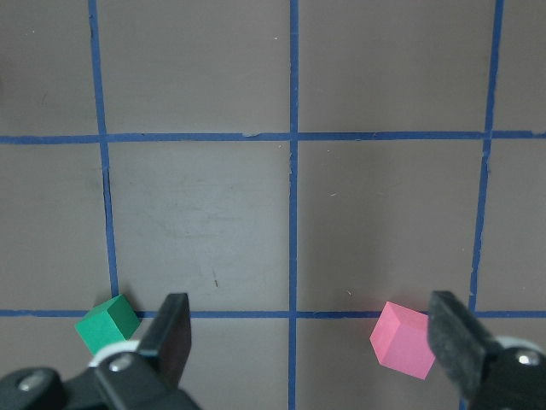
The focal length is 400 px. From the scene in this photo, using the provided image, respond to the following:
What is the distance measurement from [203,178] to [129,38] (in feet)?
0.615

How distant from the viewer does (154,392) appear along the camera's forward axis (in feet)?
0.271

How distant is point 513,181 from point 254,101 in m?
0.339

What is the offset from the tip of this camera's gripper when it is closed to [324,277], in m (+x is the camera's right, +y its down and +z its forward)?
(0.047, 0.058, 0.368)

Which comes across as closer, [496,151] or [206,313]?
[496,151]

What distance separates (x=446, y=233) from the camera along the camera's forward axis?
51.4 centimetres

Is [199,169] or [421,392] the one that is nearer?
[199,169]

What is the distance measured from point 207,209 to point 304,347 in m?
0.229

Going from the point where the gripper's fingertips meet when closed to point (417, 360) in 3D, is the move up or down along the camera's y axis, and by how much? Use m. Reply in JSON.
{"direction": "down", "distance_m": 0.148}

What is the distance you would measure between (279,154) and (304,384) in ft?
1.053

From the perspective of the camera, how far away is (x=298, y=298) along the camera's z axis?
0.533 metres

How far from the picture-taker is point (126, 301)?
53.0cm

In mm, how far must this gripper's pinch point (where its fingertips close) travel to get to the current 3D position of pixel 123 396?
87

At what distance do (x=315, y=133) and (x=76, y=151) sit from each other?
0.301 metres

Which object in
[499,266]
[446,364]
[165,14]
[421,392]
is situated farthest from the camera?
[421,392]

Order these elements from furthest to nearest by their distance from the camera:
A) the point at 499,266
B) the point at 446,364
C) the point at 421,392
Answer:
1. the point at 421,392
2. the point at 499,266
3. the point at 446,364

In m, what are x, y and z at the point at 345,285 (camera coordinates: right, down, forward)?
(0.087, 0.109, 0.528)

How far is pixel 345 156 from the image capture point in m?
0.498

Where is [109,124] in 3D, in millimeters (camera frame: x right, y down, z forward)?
(-211, -98, 495)

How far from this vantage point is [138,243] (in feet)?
1.713

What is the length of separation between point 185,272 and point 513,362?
0.472 meters

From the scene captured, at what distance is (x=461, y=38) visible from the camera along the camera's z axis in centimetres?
47.1

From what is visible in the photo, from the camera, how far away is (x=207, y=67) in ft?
1.577

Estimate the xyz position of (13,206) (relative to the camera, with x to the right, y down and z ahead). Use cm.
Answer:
(-34.5, 0.3, 51.5)

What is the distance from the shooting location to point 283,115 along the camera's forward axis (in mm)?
490

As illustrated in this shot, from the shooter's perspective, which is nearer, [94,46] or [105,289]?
[94,46]

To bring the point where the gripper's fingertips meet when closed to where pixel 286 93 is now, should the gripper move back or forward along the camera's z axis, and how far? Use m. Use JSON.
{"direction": "forward", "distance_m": 0.326}
